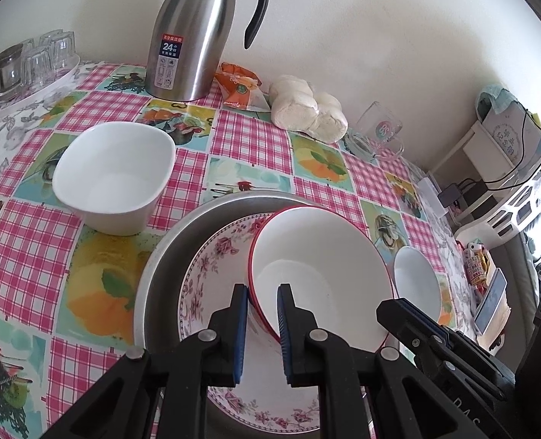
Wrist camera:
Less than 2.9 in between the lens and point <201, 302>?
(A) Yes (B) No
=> (B)
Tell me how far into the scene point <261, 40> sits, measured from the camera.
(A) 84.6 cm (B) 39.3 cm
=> (B)
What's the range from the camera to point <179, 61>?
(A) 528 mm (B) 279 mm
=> (B)
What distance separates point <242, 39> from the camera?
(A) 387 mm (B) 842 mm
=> (A)
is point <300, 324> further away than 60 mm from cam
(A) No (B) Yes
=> (B)
